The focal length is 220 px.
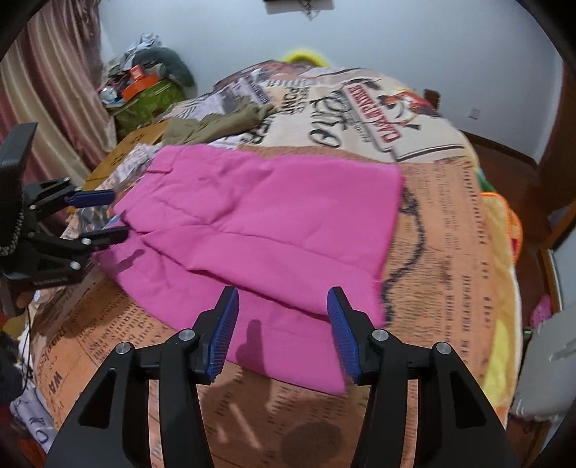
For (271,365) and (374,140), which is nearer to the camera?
(271,365)

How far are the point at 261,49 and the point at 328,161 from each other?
1.454m

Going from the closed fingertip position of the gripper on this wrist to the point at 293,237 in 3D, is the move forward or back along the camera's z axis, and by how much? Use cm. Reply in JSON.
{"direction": "forward", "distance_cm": 7.7}

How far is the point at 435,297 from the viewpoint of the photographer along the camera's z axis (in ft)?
0.572

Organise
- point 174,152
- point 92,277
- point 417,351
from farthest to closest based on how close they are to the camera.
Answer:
point 174,152, point 92,277, point 417,351

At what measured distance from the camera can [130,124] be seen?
124.8 centimetres

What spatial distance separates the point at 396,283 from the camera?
0.600ft

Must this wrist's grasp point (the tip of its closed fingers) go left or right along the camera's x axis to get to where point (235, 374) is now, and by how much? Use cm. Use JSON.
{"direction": "left", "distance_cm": 3.2}

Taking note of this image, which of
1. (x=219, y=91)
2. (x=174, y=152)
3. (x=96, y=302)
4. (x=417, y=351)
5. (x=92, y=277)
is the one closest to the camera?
(x=417, y=351)

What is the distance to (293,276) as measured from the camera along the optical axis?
17.3 centimetres

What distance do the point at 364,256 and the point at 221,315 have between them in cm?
13.8

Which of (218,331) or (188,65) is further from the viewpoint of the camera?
(188,65)

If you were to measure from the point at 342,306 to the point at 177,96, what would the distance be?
1928 mm

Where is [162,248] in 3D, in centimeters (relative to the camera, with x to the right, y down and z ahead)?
(-11.6, 0.9, 19.6)

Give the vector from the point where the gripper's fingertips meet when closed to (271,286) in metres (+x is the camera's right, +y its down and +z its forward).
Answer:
(-0.008, -0.001, 0.036)

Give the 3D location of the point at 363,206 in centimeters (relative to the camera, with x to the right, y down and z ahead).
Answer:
(8.3, -3.3, 21.5)

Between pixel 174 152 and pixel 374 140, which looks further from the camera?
pixel 374 140

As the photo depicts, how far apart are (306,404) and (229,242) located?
0.501ft

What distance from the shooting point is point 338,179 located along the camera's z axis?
23.5 centimetres

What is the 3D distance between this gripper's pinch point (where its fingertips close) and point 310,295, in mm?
36

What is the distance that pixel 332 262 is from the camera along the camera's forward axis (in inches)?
7.24

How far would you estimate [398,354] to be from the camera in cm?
6.3

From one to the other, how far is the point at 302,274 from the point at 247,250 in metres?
0.054

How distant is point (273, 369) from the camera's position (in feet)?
0.422

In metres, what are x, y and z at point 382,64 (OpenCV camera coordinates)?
(0.646, -1.109, 0.972)

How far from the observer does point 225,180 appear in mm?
262

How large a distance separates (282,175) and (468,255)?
24.6 centimetres
